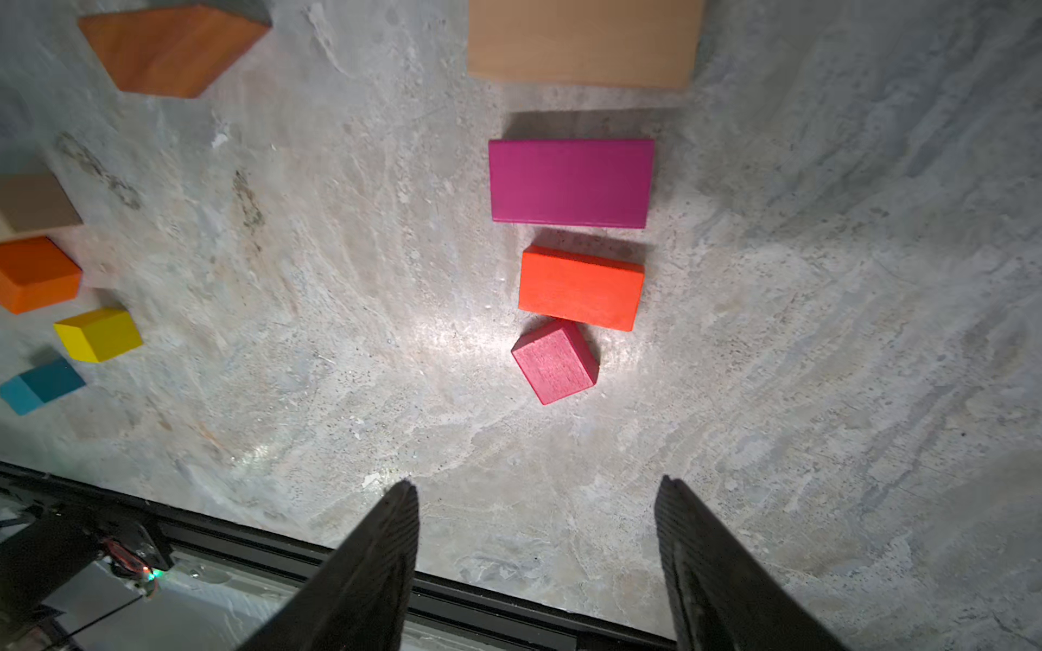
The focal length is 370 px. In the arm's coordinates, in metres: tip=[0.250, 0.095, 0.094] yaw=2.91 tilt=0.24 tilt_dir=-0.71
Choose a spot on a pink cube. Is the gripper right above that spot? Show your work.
Pink cube: pixel (555, 361)
Spot straight below the gripper: (569, 377)
Gap right in the picture ≈ -0.007 m
Gap up in the picture ≈ 0.007 m
Picture right, in the arm's axes = (cos(yaw), sin(yaw)) = (cos(2.91), sin(2.91)) = (-0.973, 0.230)
Picture up, in the arm's axes = (-sin(yaw), cos(yaw)) = (-0.230, -0.973)
Move = gap right * picture right + gap up * picture up = -0.007 * (-0.973, 0.230) + 0.007 * (-0.230, -0.973) = (0.005, -0.008) m
Goal = tip + move = (0.250, 0.095) + (0.005, -0.008) = (0.255, 0.087) m
Length of the move = sqrt(0.005^2 + (-0.008)^2) = 0.009 m
Lined up (within 0.02 m)? 0.009 < 0.02, so yes
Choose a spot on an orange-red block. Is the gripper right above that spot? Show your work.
Orange-red block: pixel (581, 287)
Spot straight below the gripper: (569, 377)
Gap right in the picture ≈ 0.004 m
Gap up in the picture ≈ 0.041 m
Picture right, in the arm's axes = (cos(yaw), sin(yaw)) = (cos(2.91), sin(2.91)) = (-0.973, 0.230)
Picture up, in the arm's axes = (-sin(yaw), cos(yaw)) = (-0.230, -0.973)
Move = gap right * picture right + gap up * picture up = 0.004 * (-0.973, 0.230) + 0.041 * (-0.230, -0.973) = (-0.013, -0.039) m
Goal = tip + move = (0.250, 0.095) + (-0.013, -0.039) = (0.237, 0.056) m
Length of the move = sqrt((-0.013)^2 + (-0.039)^2) = 0.041 m
Lined up (within 0.02 m)? 0.041 >= 0.02, so no
